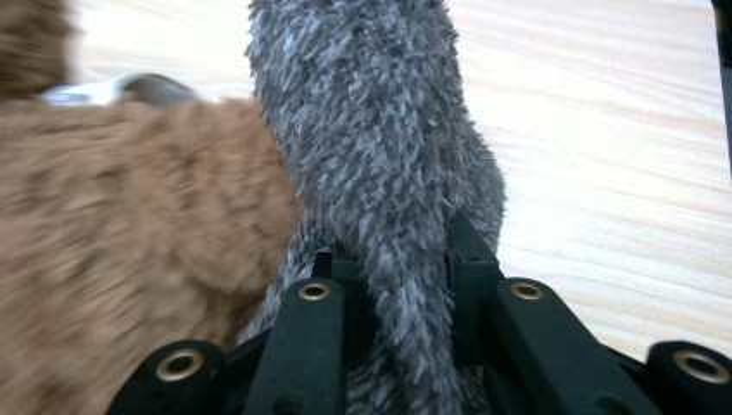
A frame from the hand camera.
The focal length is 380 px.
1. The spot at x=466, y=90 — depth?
~24.7 centimeters
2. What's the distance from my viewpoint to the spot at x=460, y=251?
~8.1 centimeters
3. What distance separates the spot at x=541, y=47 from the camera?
~25.8 centimeters
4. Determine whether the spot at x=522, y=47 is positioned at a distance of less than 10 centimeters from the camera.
no
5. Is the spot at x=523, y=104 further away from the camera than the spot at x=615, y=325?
yes
